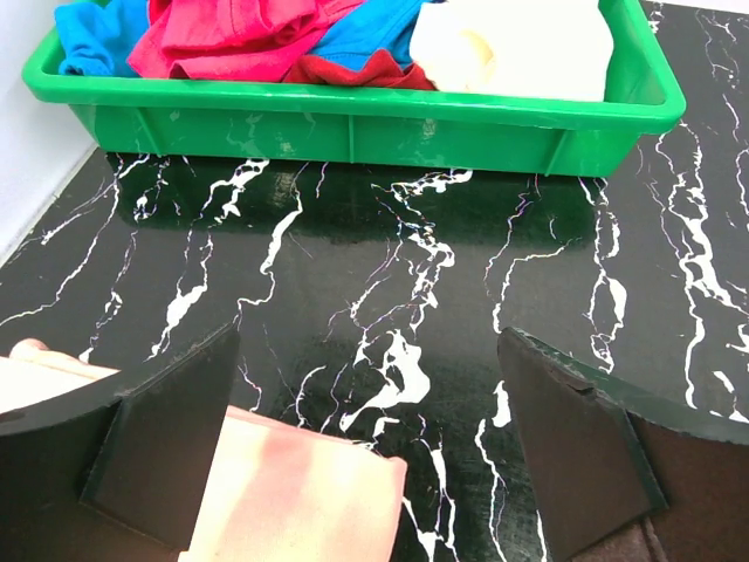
Input: Cropping away the half of the image with the part of the cloth located at column 100, row 35, which half would be kept, left or right?
Output: right
Input: If you cut the photo in half but wanted to keep the part of the cloth located at column 100, row 35, which half would you throw away, left or right?
Output: right
